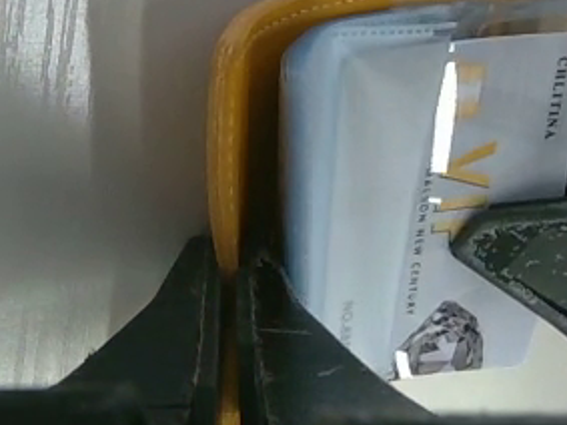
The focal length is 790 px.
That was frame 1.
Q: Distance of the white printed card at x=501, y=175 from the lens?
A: 16.8 centimetres.
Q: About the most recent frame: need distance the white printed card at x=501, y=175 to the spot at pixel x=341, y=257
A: 4.2 centimetres.
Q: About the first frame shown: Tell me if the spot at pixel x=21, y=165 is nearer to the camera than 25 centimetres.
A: Yes.
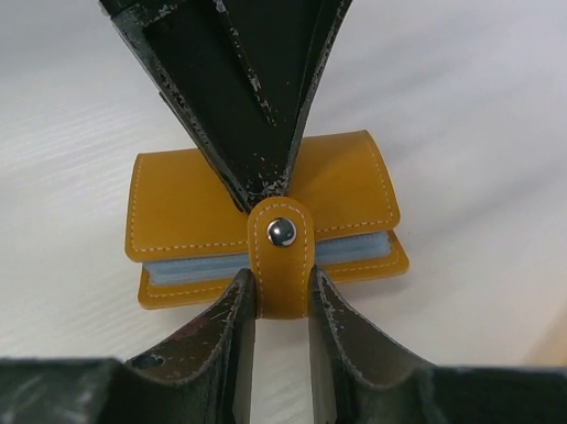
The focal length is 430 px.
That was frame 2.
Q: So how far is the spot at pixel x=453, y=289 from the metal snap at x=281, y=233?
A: 9.3 centimetres.
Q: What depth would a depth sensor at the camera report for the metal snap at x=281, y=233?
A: 14.0 centimetres.
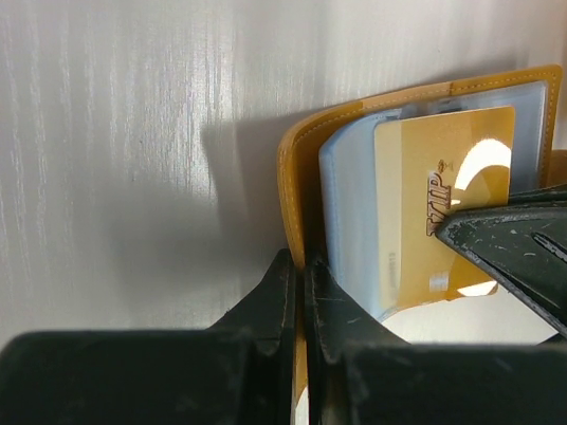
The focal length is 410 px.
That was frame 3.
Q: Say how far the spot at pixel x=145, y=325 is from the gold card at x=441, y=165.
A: 11.8 centimetres.
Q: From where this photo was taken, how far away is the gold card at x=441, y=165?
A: 15.4 centimetres.
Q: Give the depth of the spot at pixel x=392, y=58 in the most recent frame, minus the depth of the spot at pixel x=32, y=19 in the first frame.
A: 4.1 centimetres.
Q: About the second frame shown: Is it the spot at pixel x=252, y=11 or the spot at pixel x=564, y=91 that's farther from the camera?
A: The spot at pixel x=564, y=91.
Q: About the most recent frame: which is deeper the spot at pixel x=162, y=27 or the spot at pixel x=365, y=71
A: The spot at pixel x=365, y=71.
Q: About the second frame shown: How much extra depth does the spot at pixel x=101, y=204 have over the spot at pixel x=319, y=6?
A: 7.7 centimetres.
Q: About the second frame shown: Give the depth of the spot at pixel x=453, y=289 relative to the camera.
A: 18.6 centimetres.
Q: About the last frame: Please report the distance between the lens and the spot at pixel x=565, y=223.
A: 15.2 centimetres.
